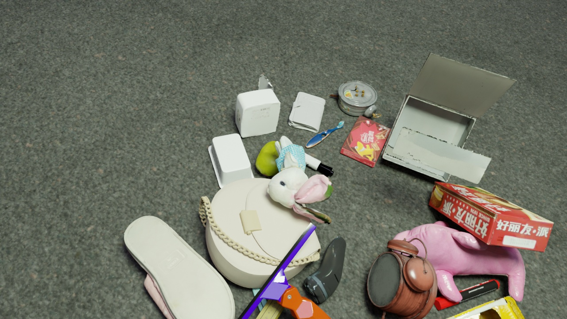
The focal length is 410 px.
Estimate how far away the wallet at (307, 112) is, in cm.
105.5
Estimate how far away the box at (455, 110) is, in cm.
86.8
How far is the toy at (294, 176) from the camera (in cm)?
79.2
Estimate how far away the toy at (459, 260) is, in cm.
79.7
